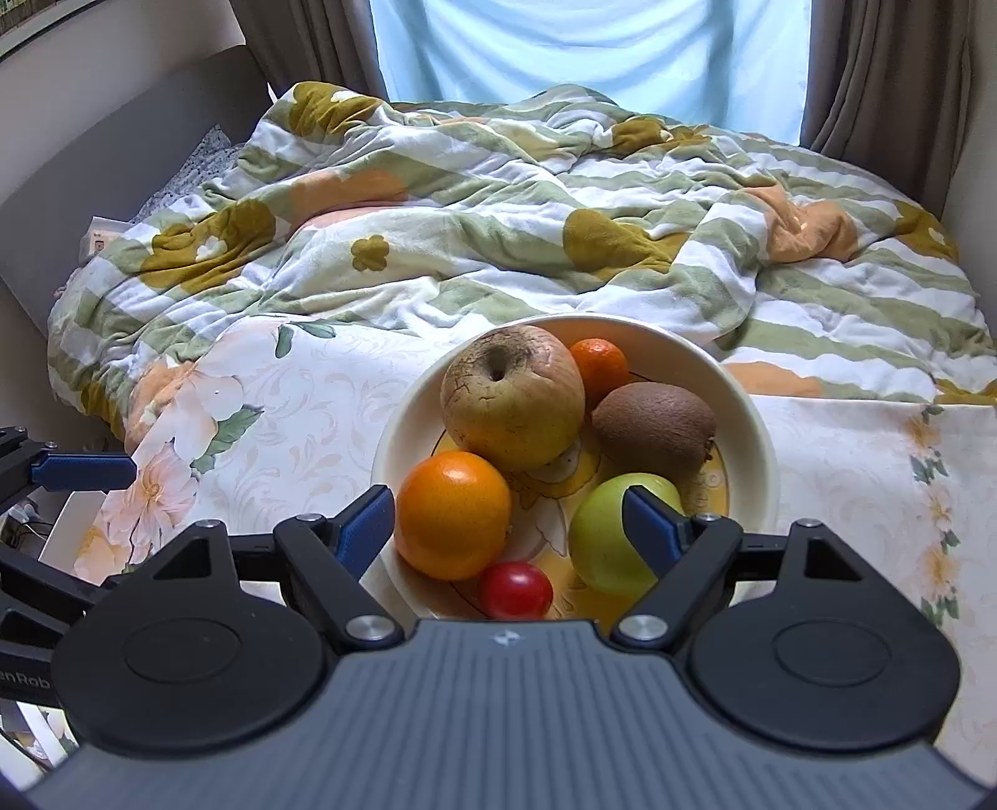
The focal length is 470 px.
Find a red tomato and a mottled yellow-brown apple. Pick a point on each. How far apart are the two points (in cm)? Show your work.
Red tomato: pixel (516, 590), depth ≈ 17.9 cm
Mottled yellow-brown apple: pixel (513, 399), depth ≈ 20.0 cm
Difference in the image plane ≈ 7.9 cm
Depth difference = 20.0 − 17.9 = 2.1 cm
Straight-line distance = √(difference in the image plane² + depth difference²) = √(7.9² + 2.1²) = 8.2 cm
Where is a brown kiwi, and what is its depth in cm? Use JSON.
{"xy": [655, 427], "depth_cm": 20.5}
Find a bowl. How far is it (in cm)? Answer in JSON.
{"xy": [758, 430], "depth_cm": 20.5}
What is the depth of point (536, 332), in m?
0.22
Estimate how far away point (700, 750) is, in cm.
3.4
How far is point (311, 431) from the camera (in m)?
0.28
